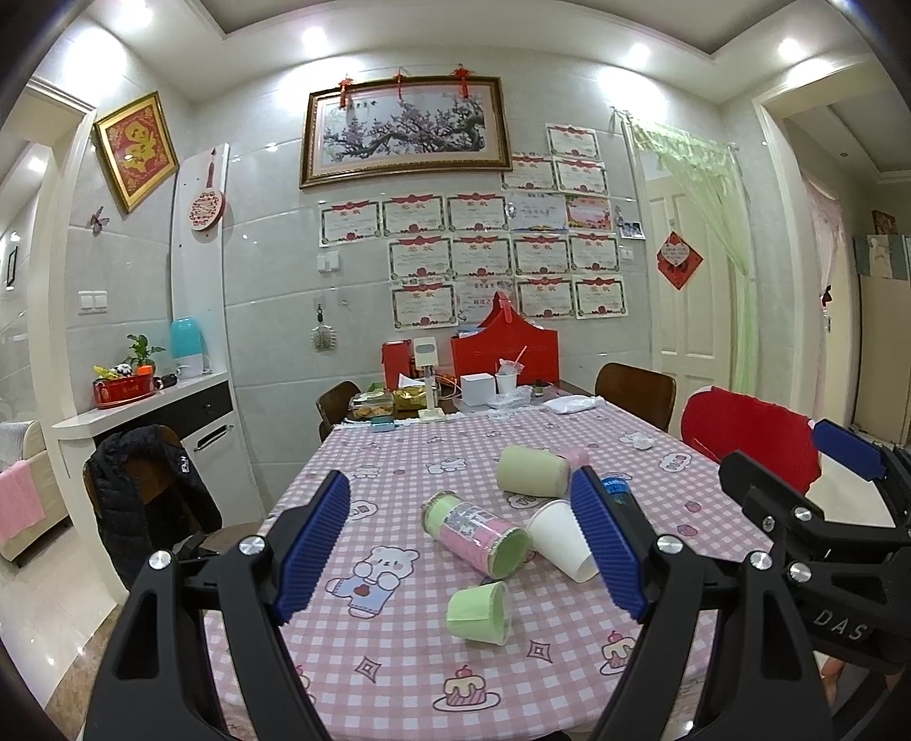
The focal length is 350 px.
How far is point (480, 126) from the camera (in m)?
1.320
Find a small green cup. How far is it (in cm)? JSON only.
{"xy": [478, 611], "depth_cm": 25.3}
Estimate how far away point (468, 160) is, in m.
1.349
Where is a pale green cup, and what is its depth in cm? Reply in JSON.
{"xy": [530, 469], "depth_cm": 51.6}
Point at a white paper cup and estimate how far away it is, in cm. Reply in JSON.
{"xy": [561, 539], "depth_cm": 34.3}
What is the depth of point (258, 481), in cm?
153.1
